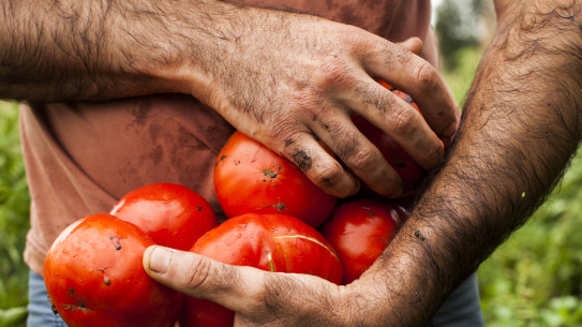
What's the grasp width for the red tomato at column 260, row 254? (in meters) 0.090 meters
